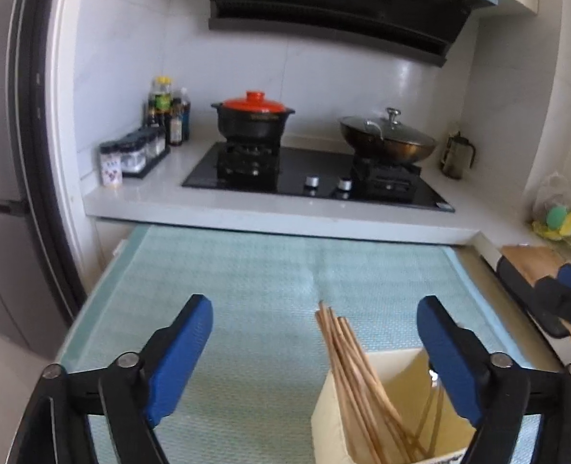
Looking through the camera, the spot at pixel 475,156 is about 96.3 centimetres away.
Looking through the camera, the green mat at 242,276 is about 54.2 centimetres away.
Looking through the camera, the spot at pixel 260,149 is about 84.8 centimetres away.
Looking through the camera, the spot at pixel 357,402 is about 25.2 centimetres away.
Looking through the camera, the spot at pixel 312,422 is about 30.4 centimetres away.
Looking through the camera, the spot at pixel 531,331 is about 43.4 centimetres away.
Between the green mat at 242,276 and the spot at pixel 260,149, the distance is 44.4 centimetres.
